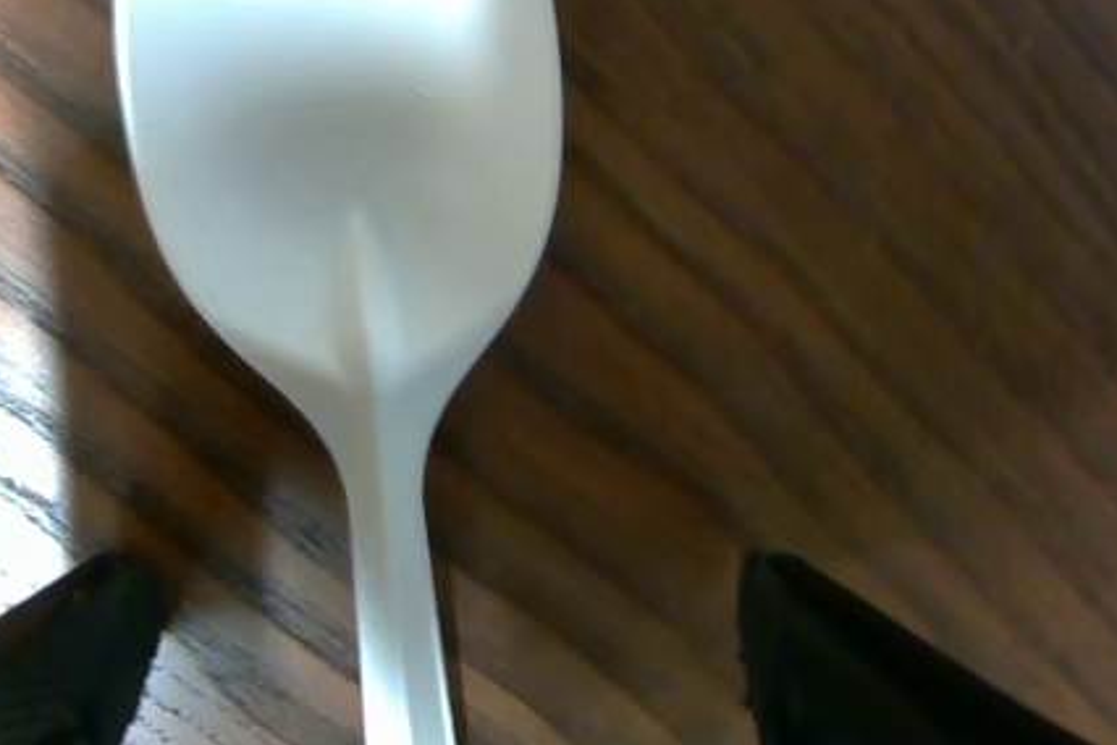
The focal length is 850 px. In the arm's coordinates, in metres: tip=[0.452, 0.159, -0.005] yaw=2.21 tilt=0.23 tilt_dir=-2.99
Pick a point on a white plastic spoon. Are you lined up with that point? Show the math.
White plastic spoon: at (339, 38)
Where the gripper would land: (425, 583)
Error right in the image: about -0.009 m
Error up in the image: about 0.059 m
Image right, in the arm's axes = (cos(yaw), sin(yaw)) = (cos(2.21), sin(2.21)) = (-0.597, 0.803)
Image up, in the arm's axes = (-sin(yaw), cos(yaw)) = (-0.803, -0.597)
Move = error right * image right + error up * image up = -0.009 * (-0.597, 0.803) + 0.059 * (-0.803, -0.597) = (-0.042, -0.042) m
Goal = tip + move = (0.452, 0.159) + (-0.042, -0.042) = (0.410, 0.117) m
Distance to move = sqrt((-0.042)^2 + (-0.042)^2) = 0.059 m
Lined up (within 0.02 m)? 0.059 >= 0.02, so no
